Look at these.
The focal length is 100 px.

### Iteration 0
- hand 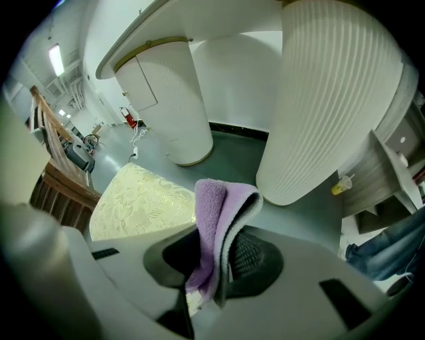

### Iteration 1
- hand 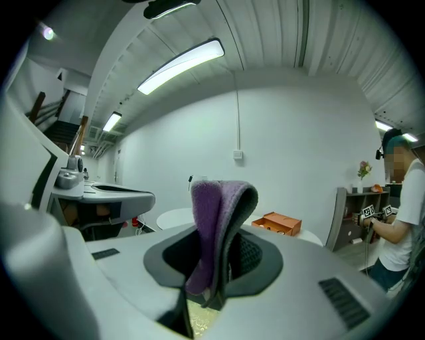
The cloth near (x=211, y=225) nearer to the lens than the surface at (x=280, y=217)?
yes
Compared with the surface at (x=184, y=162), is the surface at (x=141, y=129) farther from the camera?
yes
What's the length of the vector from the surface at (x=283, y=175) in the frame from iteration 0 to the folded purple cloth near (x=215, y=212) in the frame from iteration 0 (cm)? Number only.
32.8
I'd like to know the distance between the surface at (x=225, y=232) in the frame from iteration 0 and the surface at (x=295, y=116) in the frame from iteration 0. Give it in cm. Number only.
26.3
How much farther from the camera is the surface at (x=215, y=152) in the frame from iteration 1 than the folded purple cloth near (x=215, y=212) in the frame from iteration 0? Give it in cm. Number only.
101.2
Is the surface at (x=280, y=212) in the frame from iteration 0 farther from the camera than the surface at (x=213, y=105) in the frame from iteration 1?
no
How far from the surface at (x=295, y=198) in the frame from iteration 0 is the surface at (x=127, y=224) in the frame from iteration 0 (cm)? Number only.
57.0
